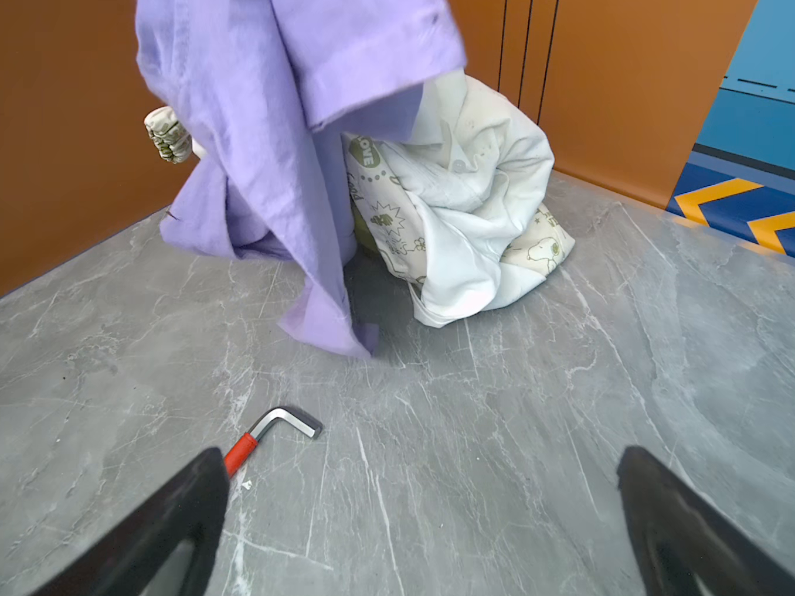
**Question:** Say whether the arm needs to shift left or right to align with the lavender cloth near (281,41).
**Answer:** left

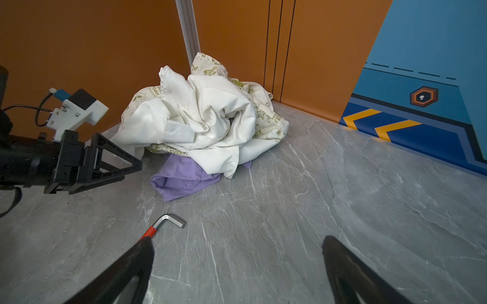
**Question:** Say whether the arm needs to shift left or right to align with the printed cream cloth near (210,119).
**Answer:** left

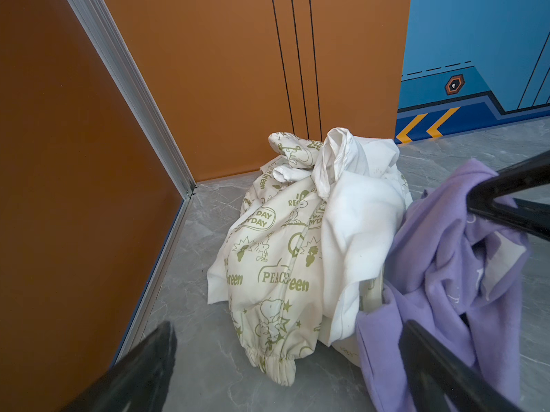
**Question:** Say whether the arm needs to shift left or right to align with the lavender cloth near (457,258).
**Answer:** right

